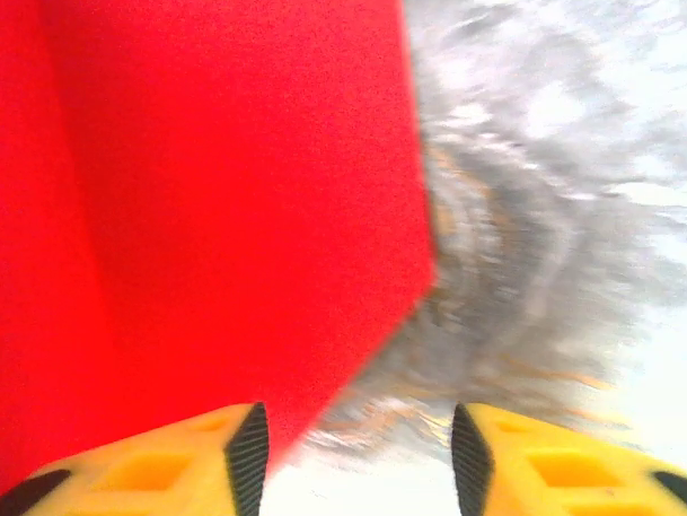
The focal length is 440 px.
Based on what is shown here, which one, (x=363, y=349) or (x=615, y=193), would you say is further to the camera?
(x=363, y=349)

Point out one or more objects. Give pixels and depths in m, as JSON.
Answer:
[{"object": "paper", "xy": [212, 216], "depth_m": 0.106}]

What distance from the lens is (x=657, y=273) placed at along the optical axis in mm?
76

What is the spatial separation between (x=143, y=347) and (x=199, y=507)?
0.069 metres

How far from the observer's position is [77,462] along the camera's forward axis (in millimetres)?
67

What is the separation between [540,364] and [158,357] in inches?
3.65

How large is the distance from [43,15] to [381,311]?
0.114 m

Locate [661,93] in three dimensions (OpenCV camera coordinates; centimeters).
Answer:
(5.2, -2.7, 7.1)

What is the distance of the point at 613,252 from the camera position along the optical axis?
7.8 cm

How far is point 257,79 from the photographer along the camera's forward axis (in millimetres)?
96

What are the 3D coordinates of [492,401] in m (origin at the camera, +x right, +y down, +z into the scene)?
(0.032, 0.030, 0.093)

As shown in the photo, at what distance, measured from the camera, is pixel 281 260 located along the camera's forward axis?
102 millimetres

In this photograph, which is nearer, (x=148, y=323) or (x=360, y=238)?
(x=360, y=238)

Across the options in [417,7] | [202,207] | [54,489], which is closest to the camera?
[54,489]

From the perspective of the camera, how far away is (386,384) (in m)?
0.101

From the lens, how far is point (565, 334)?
0.084 meters

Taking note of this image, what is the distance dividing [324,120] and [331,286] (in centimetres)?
3.6

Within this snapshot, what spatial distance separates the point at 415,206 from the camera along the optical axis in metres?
0.089
